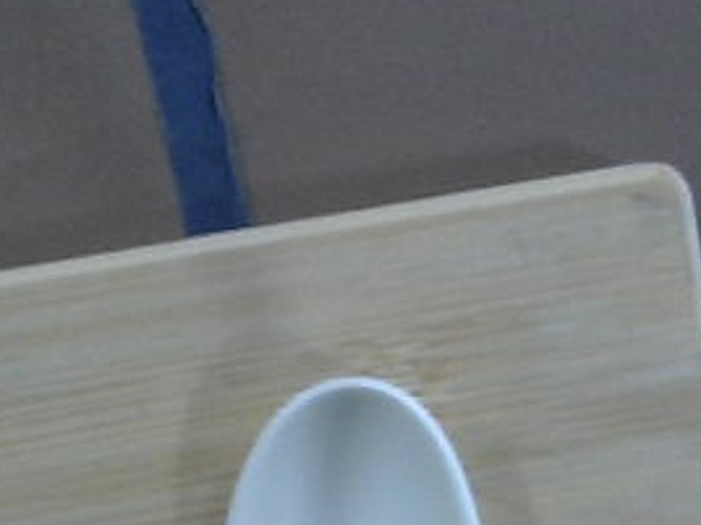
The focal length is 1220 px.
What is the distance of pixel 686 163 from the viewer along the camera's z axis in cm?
17.5

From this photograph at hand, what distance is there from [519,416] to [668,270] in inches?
1.06

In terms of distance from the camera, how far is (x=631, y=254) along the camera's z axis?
0.523 ft

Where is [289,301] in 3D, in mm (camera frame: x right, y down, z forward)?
(-8, 5, 155)

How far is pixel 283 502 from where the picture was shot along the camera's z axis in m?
0.147

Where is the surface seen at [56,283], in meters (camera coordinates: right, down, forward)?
(-0.037, 0.003, 0.151)

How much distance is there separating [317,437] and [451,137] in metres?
0.049

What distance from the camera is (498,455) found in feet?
0.515

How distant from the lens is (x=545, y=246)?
158mm

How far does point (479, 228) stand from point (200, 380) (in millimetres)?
41

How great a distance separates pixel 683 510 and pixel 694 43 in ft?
0.214

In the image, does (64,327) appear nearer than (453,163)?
Yes

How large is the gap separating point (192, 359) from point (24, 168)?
0.122ft

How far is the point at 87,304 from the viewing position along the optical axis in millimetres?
152

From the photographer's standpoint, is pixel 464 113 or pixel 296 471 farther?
pixel 464 113

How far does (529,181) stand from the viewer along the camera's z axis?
173mm

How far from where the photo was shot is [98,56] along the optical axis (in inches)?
6.56

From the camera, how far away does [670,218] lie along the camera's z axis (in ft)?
0.525

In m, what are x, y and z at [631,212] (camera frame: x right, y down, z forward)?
(0.036, -0.006, 0.159)

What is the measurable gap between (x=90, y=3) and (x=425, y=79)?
0.047 m
